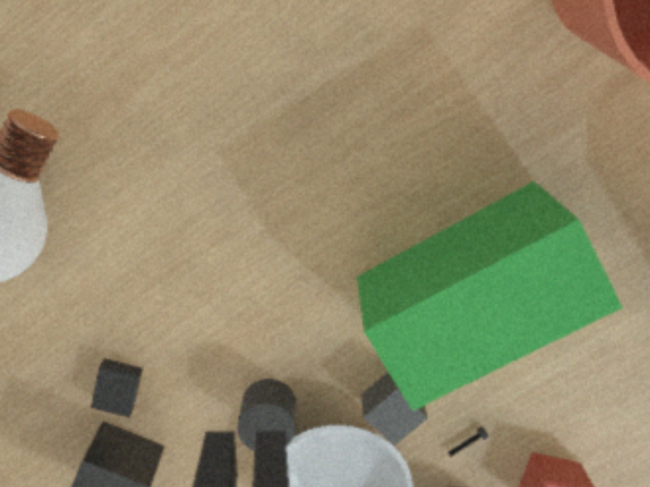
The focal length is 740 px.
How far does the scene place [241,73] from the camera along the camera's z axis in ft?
1.222

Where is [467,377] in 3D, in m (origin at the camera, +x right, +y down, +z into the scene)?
(0.067, 0.063, 0.347)

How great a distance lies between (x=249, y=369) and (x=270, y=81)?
0.163 m

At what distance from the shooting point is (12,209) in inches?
13.63

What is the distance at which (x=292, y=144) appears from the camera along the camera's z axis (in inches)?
15.12

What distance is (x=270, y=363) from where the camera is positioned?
424 millimetres

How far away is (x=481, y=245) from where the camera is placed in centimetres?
35.4

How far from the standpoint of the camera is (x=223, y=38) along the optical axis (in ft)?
1.204

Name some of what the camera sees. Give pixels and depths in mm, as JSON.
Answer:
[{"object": "cap", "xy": [266, 411], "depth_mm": 401}, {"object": "block", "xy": [390, 411], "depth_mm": 405}]

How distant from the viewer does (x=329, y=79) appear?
0.374 m

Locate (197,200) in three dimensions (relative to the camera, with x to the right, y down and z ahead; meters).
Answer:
(-0.068, -0.023, 0.393)

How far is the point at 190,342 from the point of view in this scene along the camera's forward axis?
0.419m
